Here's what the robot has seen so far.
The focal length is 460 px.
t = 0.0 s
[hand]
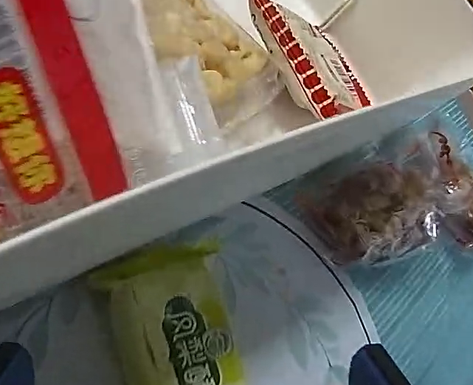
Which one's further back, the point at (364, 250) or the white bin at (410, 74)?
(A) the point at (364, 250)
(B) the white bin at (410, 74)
(B)
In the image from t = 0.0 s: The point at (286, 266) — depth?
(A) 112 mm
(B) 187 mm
(B)
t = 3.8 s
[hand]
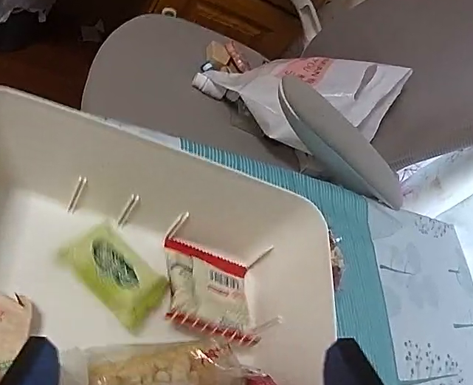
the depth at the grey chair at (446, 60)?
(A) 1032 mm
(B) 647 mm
(B)
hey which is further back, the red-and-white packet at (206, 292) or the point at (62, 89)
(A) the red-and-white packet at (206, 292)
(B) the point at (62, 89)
(B)
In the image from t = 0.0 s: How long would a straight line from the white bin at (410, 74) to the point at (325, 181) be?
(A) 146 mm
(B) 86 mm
(B)
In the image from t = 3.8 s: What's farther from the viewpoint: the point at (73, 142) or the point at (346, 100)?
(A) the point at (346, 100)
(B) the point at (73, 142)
(A)
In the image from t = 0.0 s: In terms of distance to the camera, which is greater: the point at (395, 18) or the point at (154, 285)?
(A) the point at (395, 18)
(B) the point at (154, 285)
(A)
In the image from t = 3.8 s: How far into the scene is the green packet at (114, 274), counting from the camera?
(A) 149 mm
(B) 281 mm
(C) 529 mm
(B)
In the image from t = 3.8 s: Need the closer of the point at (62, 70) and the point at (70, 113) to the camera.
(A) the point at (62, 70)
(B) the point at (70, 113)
(B)
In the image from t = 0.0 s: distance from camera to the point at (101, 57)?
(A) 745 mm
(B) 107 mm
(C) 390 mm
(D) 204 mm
(B)
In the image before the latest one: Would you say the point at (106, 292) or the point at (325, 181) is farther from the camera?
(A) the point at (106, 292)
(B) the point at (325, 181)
(B)
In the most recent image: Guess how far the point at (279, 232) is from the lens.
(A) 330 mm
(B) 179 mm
(A)
